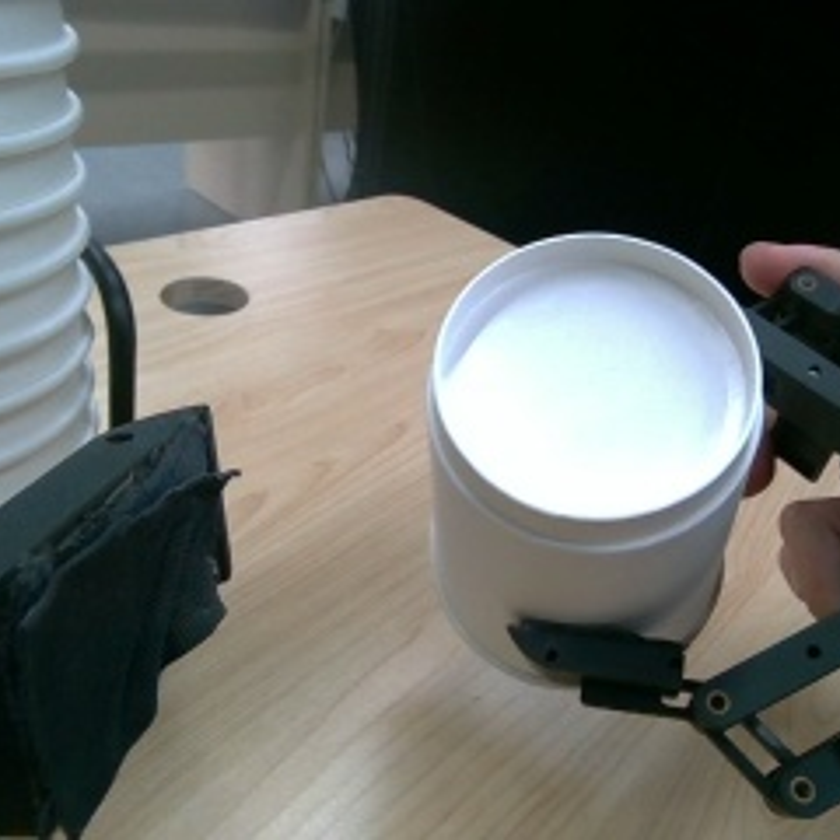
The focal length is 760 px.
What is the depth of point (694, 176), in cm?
111.6
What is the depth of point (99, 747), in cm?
6.9
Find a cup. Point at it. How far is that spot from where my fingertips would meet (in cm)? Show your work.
Where the fingertips would meet: pixel (585, 433), depth: about 11.2 cm
Cup: pixel (596, 404), depth: about 14.1 cm
Forward = object depth - fingertip depth = 14.1 - 11.2 = 2.9 cm
Right of the fingertips: about 0.5 cm
Down from the fingertips: about -0.5 cm
Total distance = sqrt(forward^2 + right^2 + down^2) = sqrt(2.9^2 + 0.5^2 + (-0.5)^2) = 3.0 cm
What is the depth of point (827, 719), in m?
0.282
